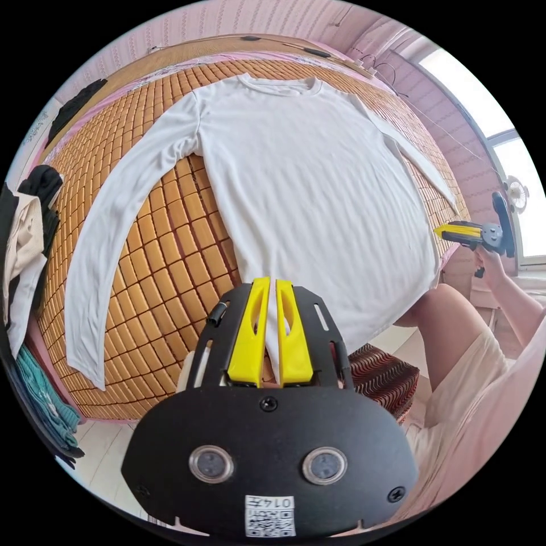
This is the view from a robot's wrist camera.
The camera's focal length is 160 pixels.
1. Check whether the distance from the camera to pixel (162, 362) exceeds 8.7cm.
Yep.
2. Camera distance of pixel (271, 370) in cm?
Maybe 21cm.
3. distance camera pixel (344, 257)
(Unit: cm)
The depth is 23cm.
